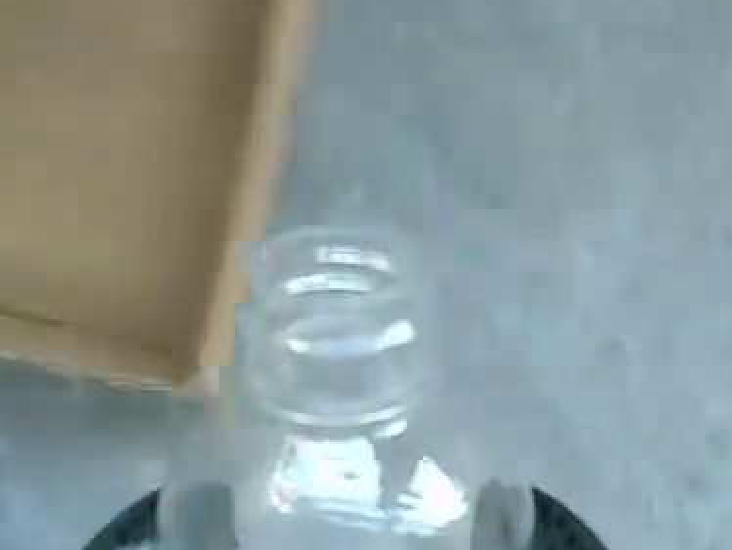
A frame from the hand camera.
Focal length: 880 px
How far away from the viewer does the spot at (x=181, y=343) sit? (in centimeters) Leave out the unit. 23.5
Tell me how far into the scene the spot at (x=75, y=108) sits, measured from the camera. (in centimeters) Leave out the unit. 23.4
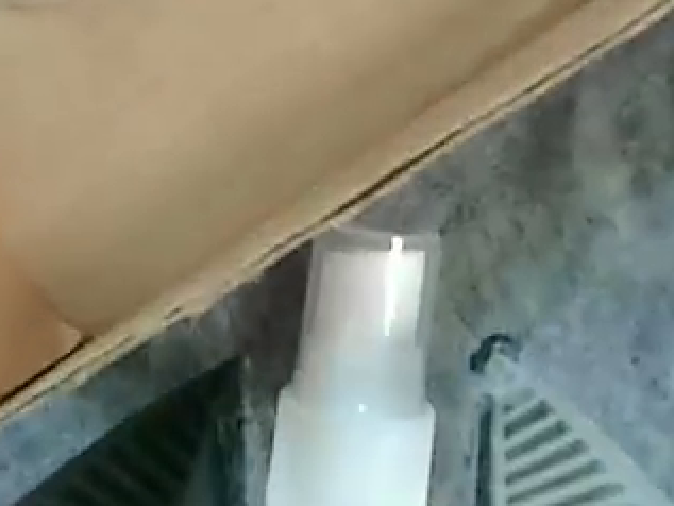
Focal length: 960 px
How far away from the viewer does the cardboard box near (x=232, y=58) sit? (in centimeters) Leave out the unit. 13.8
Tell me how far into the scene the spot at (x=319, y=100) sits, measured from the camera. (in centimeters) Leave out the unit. 13.8
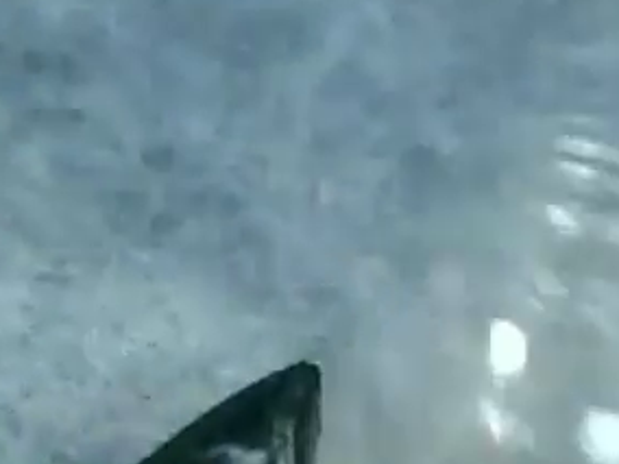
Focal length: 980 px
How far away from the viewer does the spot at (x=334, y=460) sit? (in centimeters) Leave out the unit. 14.3
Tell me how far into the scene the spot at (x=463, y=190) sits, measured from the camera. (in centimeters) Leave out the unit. 12.1
